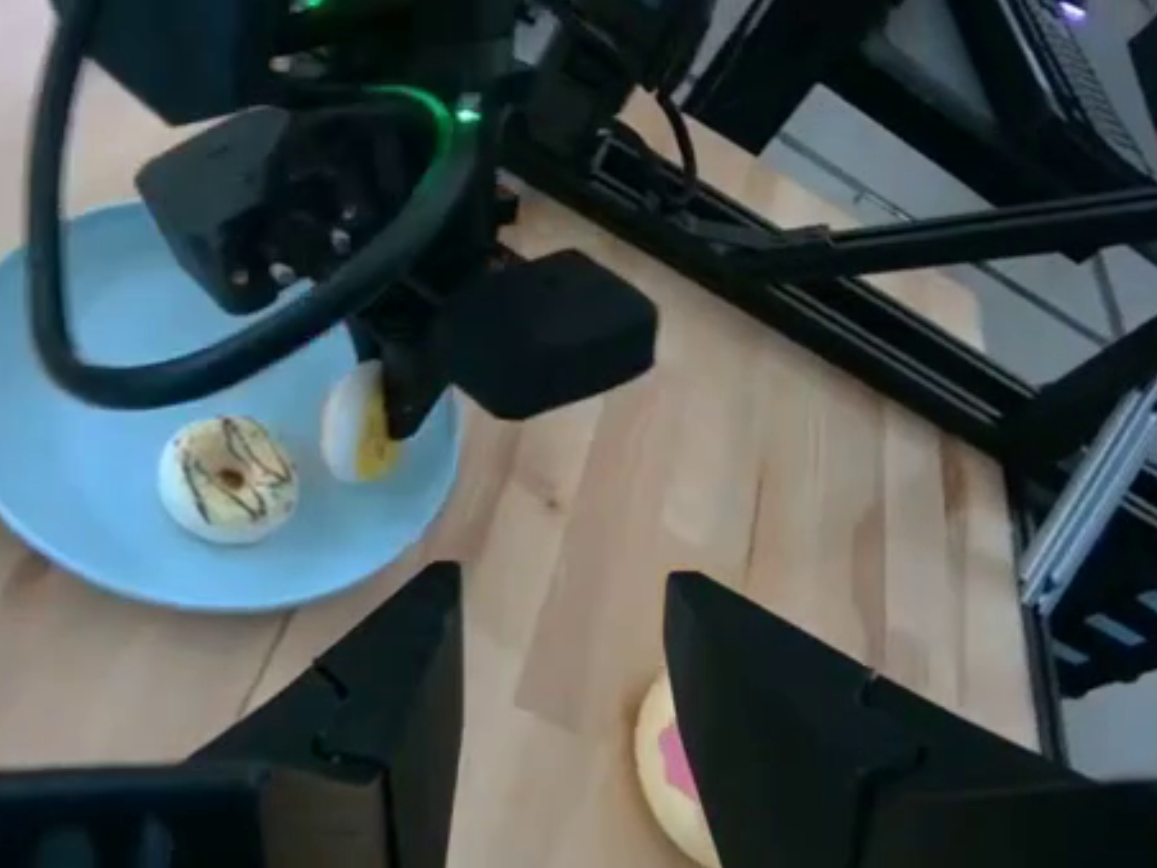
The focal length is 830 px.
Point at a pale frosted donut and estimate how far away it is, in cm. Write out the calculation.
Location: (229, 480)
Edge pixels: (159, 481), (298, 481)
Apparent span = 298 - 159 = 139 px
Real span ~ 4.7 cm
Distance = focal length * real span / apparent span = 830 * 4.7 / 139 = 28.1 cm
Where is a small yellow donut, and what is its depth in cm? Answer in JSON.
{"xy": [656, 759], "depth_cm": 30.3}
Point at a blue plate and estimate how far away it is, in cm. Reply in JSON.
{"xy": [60, 454], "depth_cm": 28.9}
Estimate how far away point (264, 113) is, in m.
0.235
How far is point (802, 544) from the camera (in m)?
0.424
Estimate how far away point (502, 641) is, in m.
0.326
